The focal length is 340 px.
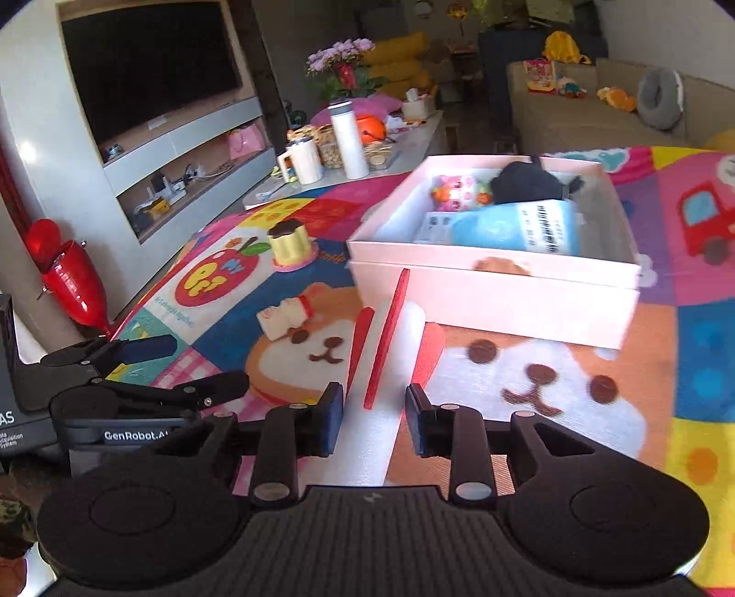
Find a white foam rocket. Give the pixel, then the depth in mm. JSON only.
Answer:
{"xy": [391, 363], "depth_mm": 137}

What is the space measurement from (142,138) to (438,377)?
246.0 cm

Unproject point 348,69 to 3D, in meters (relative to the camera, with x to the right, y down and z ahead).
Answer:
(-0.124, -1.230, 1.447)

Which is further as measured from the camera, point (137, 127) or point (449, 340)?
point (137, 127)

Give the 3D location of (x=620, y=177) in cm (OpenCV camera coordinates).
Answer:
(31.1, -16.5, 32.2)

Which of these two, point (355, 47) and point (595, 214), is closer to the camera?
point (595, 214)

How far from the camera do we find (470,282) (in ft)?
0.71

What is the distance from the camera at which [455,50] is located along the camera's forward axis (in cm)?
329.7

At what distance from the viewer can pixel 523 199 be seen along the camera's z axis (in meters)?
0.27

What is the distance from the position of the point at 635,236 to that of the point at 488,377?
0.744 ft

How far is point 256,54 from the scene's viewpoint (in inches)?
96.17

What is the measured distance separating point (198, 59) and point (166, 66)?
346 millimetres

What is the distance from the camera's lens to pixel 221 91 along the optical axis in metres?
2.21

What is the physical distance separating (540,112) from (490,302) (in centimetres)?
150.2

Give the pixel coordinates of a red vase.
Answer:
(74, 280)

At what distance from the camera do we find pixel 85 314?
111.0 centimetres

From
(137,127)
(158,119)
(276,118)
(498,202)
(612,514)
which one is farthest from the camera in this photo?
(276,118)

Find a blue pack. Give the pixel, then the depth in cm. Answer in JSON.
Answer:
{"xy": [515, 228], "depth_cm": 23.1}

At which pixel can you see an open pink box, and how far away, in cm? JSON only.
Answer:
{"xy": [506, 294], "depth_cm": 21.0}

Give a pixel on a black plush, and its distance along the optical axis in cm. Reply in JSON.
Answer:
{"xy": [528, 184], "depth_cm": 27.5}

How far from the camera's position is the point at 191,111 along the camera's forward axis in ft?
6.62

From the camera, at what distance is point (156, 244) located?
1.78m
